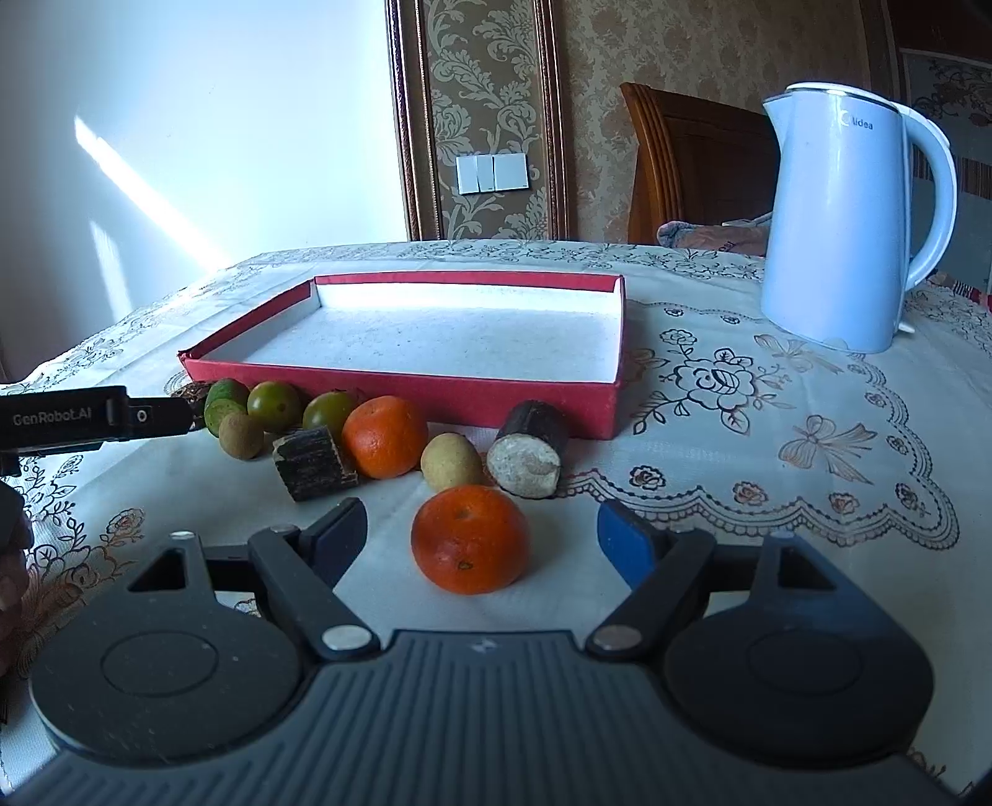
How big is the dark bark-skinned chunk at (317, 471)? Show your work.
Real span ≈ 3.4 cm
Endpoints: (298, 430), (328, 495)
Span in the image = √((328 − 298)² + (495 − 430)²) = 72 px
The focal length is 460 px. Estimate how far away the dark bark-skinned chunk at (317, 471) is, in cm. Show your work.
Distance from the camera = focal length × real span ÷ span in the image = 460 × 3.4 ÷ 72 = 21.7 cm
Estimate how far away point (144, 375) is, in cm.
37.4
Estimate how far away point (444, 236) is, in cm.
103.0
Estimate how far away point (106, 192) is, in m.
0.739
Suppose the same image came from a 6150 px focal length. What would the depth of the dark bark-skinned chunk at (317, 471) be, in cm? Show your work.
Distance from the camera = focal length × real span ÷ span in the image = 6150 × 3.4 ÷ 72 = 290.4 cm
